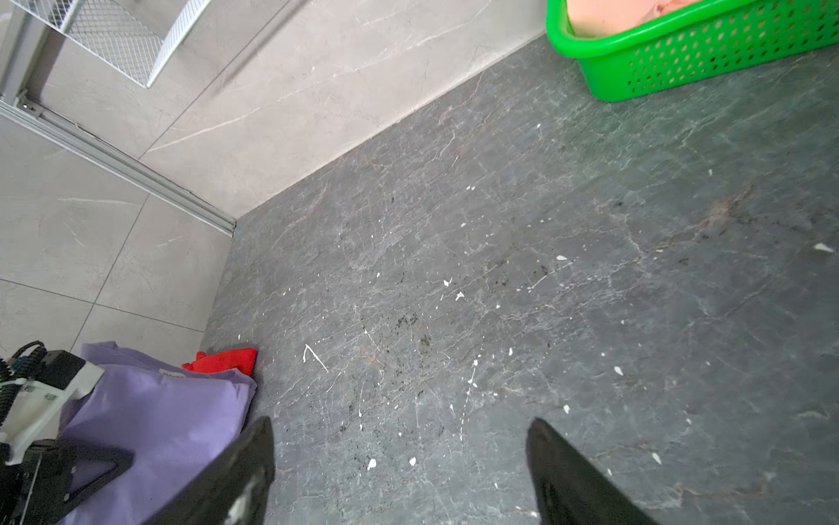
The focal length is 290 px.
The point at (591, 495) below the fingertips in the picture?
Yes.
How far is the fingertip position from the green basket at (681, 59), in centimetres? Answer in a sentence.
The straight-line distance between the gripper tips and the green basket at (681, 59) is 37.5 cm.
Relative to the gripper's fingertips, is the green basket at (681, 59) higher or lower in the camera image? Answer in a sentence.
In the camera image, the green basket at (681, 59) appears higher than the gripper's fingertips.
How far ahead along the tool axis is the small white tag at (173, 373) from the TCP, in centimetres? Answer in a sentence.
Looking down the gripper's axis, the fingertips are behind the small white tag at (173, 373) by 22.7 cm.
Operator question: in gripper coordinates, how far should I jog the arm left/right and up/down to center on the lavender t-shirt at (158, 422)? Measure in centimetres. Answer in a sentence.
Aligning the claw with the lavender t-shirt at (158, 422) in the gripper frame takes 29.5 cm to the left and 24.0 cm down.
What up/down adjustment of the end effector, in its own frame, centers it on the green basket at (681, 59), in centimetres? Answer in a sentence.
In gripper coordinates, the vertical correction needed to align with the green basket at (681, 59) is 12.1 cm up.
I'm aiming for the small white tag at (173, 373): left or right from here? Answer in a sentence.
Compared with the jaws, the small white tag at (173, 373) is off to the left.
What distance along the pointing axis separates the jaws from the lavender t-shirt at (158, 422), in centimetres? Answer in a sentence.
Along the tool axis, the lavender t-shirt at (158, 422) sits beyond the tool tip by 18.2 cm.
